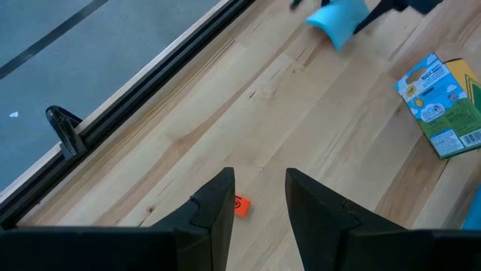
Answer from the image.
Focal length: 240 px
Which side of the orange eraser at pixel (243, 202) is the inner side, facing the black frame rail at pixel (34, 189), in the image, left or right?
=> left
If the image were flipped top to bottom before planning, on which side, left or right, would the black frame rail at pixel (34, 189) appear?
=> left
